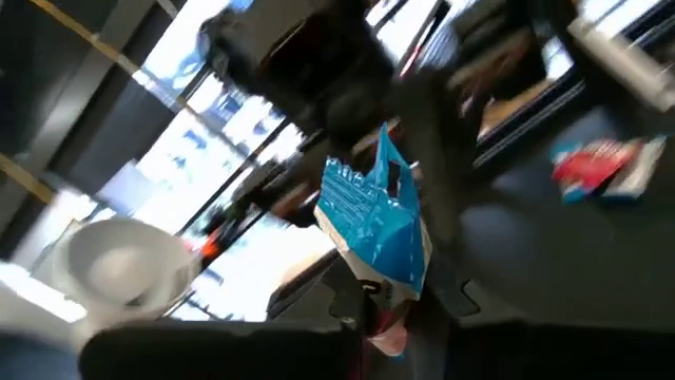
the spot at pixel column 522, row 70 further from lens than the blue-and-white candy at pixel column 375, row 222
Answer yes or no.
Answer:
Yes.
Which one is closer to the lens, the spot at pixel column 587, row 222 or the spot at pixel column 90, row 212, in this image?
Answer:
The spot at pixel column 587, row 222.
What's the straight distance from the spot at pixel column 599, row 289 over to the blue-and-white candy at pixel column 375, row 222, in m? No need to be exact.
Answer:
0.3 m.
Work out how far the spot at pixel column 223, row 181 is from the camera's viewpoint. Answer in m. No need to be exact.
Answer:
3.5 m.
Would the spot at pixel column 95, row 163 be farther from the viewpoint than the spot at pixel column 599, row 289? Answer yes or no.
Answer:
Yes.
